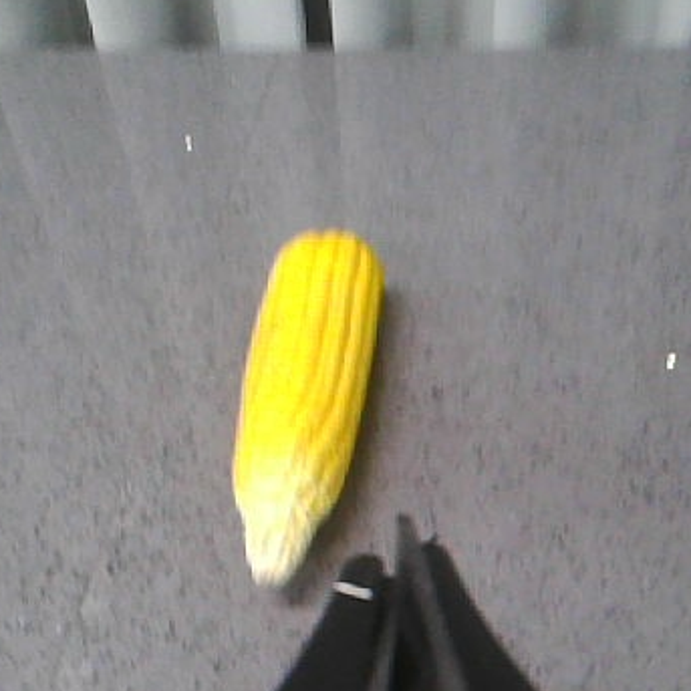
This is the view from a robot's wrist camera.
I'm curious how wide the corn is. Measure in inches.

1.8 inches

What is the depth value of the corn? Measure in inches.

16.1 inches

